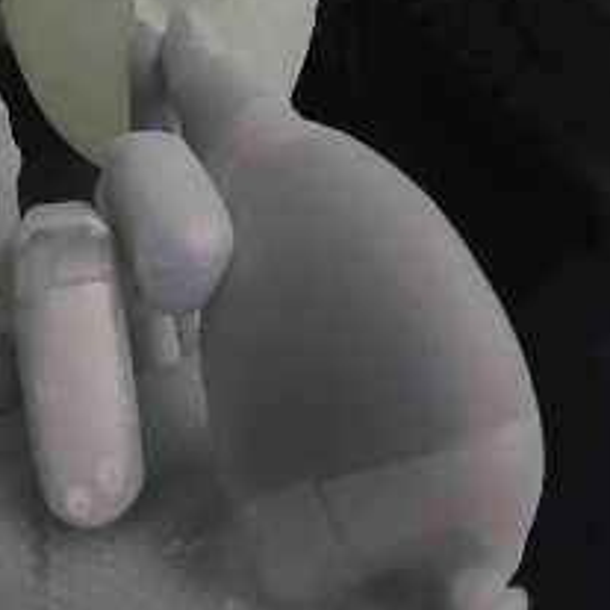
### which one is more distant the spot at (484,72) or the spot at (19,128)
Probably the spot at (484,72).

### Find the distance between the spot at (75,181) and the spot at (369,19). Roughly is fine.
Approximately 0.71 m.

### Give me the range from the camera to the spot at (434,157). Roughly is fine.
0.79 m, roughly.

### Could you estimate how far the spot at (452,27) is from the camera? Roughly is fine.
Its depth is about 0.76 m.

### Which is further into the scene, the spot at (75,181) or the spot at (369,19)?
The spot at (369,19) is further.

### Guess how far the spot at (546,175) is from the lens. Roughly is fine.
Approximately 0.83 m.

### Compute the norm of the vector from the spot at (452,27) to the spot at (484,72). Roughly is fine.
Around 0.11 m.

